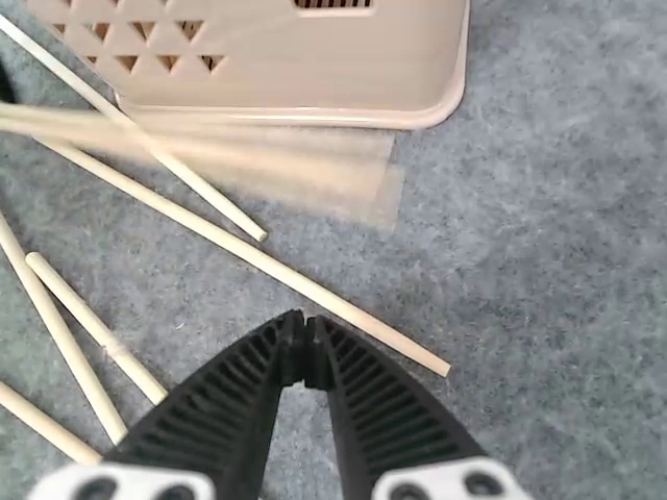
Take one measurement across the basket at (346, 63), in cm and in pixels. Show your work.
Actual size ≈ 13.5 cm
Edges: (88, 64), (464, 64)
Size in the image = 464 - 88 = 376 px
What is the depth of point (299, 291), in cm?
16.3
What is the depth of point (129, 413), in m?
0.163
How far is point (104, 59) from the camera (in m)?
0.163
